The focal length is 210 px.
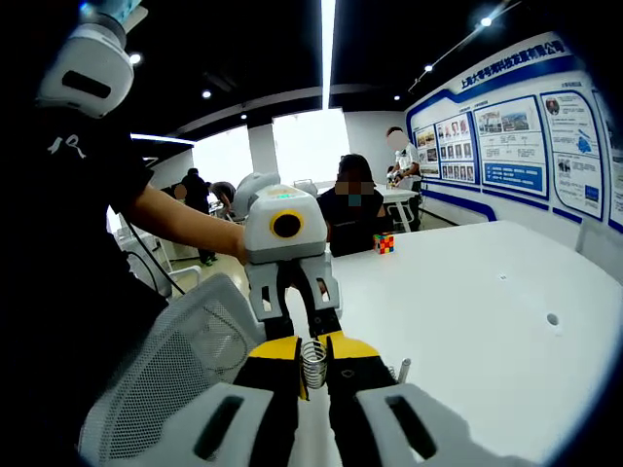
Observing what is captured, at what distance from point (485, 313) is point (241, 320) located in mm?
488

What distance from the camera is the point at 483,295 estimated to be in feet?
1.135

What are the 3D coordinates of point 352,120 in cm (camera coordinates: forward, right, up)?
(412.1, 87.6, 279.3)

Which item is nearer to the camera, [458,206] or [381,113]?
[458,206]

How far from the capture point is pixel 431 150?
3227mm

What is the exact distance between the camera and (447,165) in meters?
2.835

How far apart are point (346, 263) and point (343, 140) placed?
437.1 centimetres

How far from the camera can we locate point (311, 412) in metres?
0.206

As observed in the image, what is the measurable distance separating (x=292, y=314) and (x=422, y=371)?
0.976ft

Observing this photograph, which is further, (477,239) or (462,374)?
(477,239)

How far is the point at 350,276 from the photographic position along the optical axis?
56.2cm

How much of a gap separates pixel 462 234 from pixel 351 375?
89.0cm

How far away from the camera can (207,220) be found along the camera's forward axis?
0.285m

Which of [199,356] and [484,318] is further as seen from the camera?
[484,318]

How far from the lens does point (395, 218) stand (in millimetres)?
2302

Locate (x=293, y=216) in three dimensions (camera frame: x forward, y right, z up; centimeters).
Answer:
(16.6, -1.7, 2.0)

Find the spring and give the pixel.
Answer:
(313,362)

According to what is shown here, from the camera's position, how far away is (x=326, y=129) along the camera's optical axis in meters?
4.234
